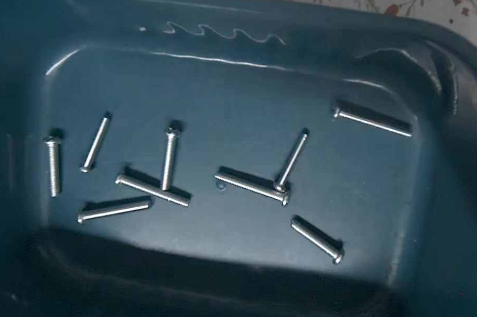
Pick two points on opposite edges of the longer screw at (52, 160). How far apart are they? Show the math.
Actual size ~ 3.5 cm
Edges: (52, 135), (52, 196)
Size in pixels = 196 - 135 = 61 px
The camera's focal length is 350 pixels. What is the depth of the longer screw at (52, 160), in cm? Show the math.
Depth = focal length * actual size / size in pixels = 350 * 3.5 / 61 = 20.1 cm
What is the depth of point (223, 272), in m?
0.21
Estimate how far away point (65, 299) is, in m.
0.21
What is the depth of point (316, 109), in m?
0.19
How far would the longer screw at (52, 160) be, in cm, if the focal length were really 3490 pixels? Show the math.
Depth = focal length * actual size / size in pixels = 3490 * 3.5 / 61 = 200.2 cm
